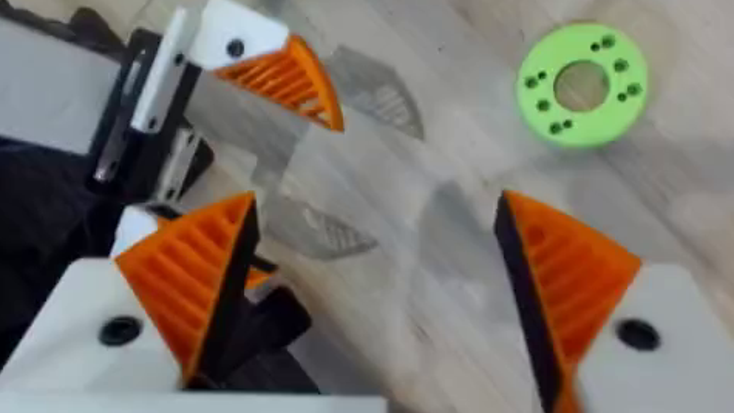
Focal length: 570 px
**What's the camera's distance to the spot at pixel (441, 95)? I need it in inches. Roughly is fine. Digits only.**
18

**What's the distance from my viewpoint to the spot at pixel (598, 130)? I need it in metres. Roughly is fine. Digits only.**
0.40

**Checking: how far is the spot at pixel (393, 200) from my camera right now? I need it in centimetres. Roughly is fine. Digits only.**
48

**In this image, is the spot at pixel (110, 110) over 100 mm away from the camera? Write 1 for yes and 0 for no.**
1

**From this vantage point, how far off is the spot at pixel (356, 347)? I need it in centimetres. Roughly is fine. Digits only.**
50

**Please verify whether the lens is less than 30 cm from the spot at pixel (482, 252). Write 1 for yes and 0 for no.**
0

